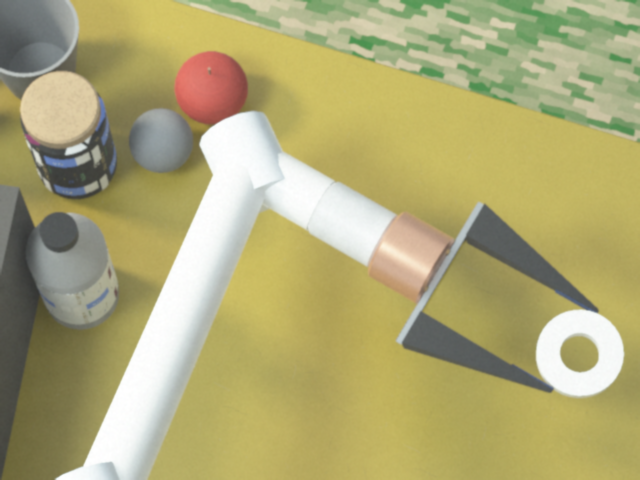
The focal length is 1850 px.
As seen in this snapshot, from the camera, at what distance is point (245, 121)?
149.6cm

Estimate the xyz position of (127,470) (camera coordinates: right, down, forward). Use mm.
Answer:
(-135, 162, 1299)

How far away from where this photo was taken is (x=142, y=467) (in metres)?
1.310

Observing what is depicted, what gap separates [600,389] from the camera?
1443 mm

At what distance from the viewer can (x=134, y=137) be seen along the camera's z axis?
1.613m

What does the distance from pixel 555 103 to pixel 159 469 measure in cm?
122.1

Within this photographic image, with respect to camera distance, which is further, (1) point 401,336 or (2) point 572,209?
(2) point 572,209

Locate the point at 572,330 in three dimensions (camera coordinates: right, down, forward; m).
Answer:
(0.199, 0.071, 1.454)

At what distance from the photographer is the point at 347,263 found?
1.624m

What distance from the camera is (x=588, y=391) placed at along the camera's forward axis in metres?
1.444

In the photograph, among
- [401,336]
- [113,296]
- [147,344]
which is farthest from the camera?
[113,296]

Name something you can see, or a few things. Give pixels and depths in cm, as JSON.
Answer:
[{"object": "ball", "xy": [161, 140], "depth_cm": 160.3}]

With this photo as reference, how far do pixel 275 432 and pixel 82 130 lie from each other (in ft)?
0.995

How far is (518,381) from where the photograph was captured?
1.453 meters

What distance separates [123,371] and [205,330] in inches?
8.42

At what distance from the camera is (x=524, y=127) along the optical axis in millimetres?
1669

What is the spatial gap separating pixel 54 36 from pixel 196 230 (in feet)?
1.074

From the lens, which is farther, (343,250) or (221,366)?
(221,366)
